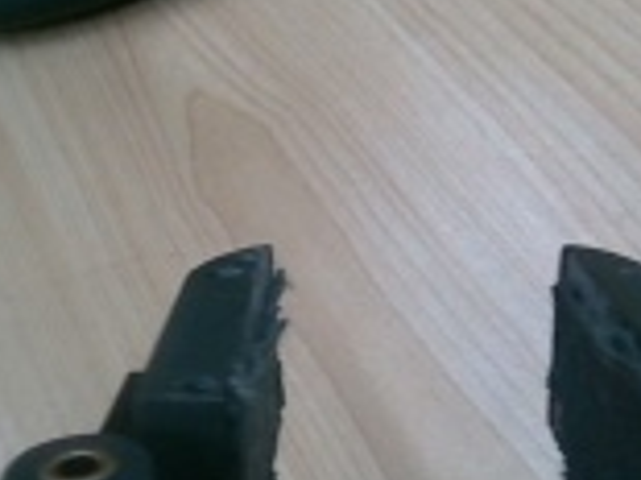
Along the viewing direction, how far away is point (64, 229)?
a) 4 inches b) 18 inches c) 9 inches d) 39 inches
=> c) 9 inches
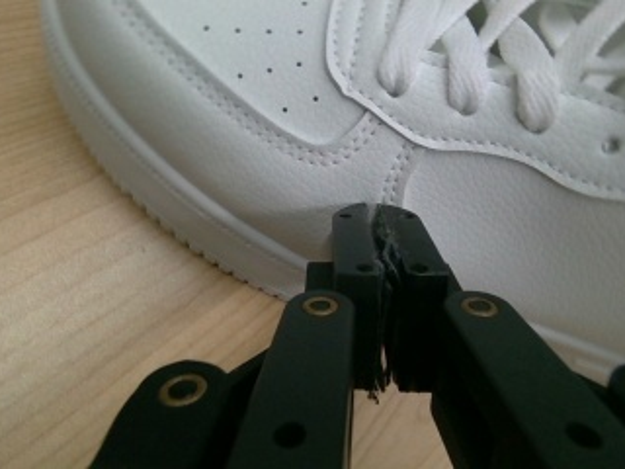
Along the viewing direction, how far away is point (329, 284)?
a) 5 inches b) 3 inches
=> b) 3 inches
